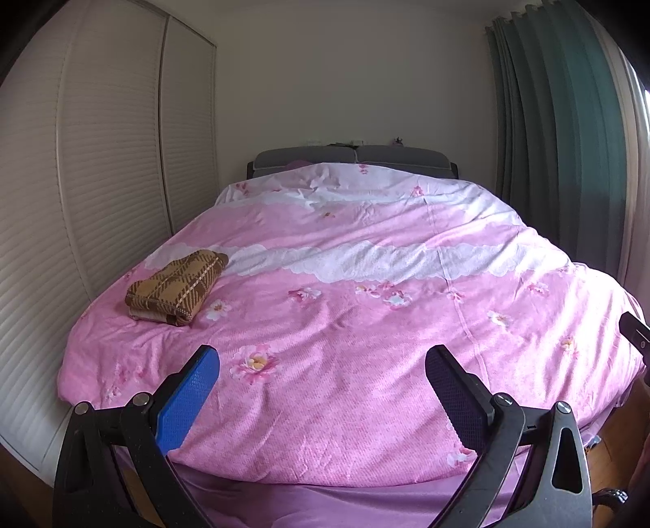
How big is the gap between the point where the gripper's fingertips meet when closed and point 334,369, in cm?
23.5

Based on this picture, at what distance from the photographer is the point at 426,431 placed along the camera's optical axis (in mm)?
254

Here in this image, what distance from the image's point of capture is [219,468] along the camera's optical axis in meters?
0.233

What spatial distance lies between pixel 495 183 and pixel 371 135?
1.465 m

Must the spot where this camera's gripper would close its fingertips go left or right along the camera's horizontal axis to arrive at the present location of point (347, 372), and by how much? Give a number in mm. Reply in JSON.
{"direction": "right", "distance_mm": 38}

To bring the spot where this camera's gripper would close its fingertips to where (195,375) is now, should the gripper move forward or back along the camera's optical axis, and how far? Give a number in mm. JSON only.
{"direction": "back", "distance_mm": 44}

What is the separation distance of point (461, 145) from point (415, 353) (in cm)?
254.4

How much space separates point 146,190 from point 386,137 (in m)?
2.078

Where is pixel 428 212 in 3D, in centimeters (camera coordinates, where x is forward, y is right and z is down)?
(77.2, 36.2, -21.2)

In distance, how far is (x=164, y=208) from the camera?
1497mm

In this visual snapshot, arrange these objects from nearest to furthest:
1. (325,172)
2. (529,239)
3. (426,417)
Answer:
(426,417) < (529,239) < (325,172)

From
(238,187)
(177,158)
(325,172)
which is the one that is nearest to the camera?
(325,172)

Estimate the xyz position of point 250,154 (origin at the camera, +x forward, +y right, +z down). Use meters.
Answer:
(2.199, -0.693, -1.199)

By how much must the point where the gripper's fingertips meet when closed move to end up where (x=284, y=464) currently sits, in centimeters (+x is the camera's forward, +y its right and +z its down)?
(10.3, -4.4, 19.0)

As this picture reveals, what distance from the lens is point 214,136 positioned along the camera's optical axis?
82.19 inches

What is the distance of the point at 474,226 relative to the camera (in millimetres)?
713

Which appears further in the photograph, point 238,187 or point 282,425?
point 238,187

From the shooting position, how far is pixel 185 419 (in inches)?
2.89

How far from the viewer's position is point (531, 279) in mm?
485

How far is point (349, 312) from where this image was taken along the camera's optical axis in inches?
18.41

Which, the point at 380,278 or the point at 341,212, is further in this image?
the point at 341,212

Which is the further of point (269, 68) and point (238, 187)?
point (269, 68)

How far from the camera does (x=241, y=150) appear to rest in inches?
85.96

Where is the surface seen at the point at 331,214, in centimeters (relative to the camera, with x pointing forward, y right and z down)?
(83.1, 3.4, -20.8)

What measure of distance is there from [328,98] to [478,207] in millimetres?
1870

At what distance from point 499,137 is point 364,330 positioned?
2.685 metres

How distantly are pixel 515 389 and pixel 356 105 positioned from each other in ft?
8.043
